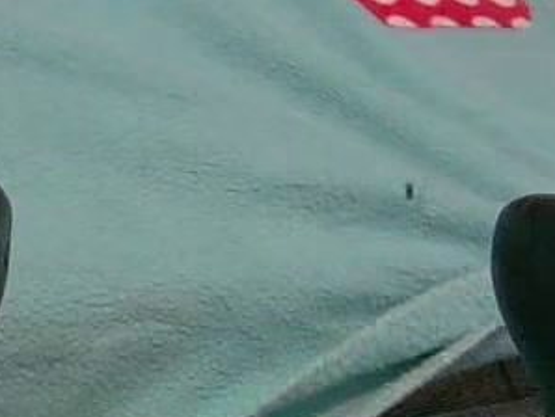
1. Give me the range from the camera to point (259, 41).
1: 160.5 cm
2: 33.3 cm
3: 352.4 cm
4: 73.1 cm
2
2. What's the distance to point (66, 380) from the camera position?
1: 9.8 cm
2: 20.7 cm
2
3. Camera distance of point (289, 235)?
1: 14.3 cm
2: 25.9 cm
2
